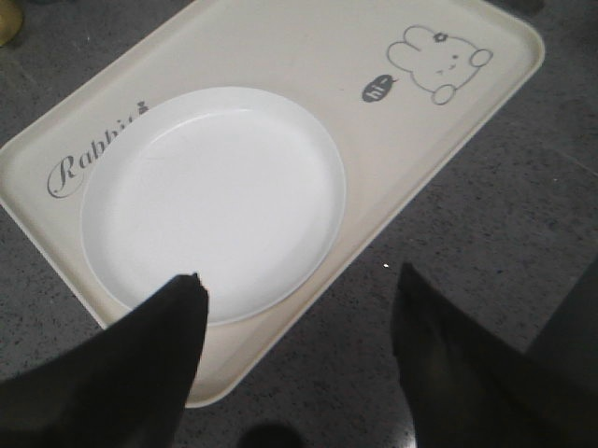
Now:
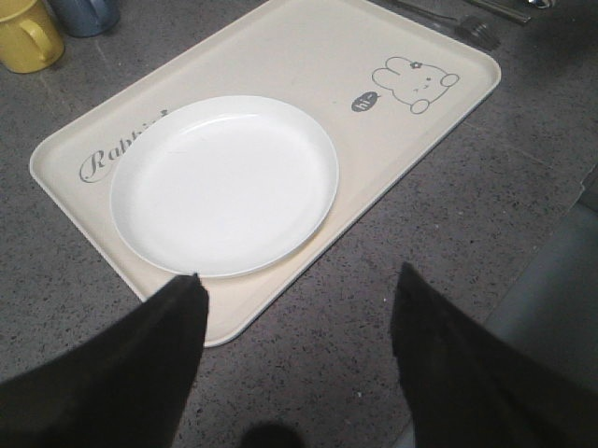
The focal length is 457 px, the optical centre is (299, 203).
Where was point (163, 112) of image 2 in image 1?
[141, 104]
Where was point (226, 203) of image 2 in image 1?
[215, 223]
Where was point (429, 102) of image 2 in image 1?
[455, 88]
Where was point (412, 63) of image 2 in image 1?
[436, 35]
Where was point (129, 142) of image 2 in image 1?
[102, 145]
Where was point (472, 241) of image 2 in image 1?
[500, 271]
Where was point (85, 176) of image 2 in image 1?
[54, 190]
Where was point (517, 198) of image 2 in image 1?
[555, 215]
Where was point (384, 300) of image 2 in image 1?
hidden
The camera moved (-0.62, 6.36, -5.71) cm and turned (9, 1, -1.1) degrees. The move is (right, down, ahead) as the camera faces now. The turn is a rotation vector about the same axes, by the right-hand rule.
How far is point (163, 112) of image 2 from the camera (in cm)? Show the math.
Match in image 1: (141, 104)
Lens distortion: small
Corrected for the turn = (141, 104) rotated by (-9, -1, 1.1) degrees = (137, 174)
Parallax in y = 174 − 112 = 62 px
Pixels from centre = 174 − 203 = -29 px
Depth = (focal length × move down − pixels from centre × move ahead) / parallax = (457 × 6.36 − (-29) × (-5.71)) / 62 = (2906.52 − 165.59) / 62 = 2740.93 / 62 = 44.2 cm
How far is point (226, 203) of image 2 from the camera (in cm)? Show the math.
Match in image 1: (215, 223)
Lens distortion: small
Corrected for the turn = (215, 223) rotated by (-9, -1, 1.1) degrees = (204, 294)
Parallax in y = 294 − 203 = 91 px
Pixels from centre = 294 − 203 = 91 px
Depth = (focal length × move down − pixels from centre × move ahead) / parallax = (457 × 6.36 − 91 × (-5.71)) / 91 = (2906.52 − (-519.61)) / 91 = 3426.13 / 91 = 37.6 cm
